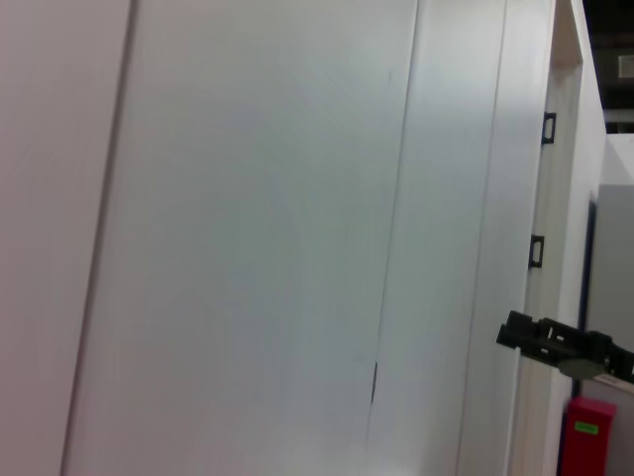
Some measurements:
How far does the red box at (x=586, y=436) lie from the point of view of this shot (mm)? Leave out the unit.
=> 2298
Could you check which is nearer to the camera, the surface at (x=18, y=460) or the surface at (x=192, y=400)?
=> surface at (x=18, y=460)
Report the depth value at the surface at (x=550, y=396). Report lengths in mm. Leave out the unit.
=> 1387
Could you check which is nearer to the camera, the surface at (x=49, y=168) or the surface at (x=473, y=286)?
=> surface at (x=49, y=168)
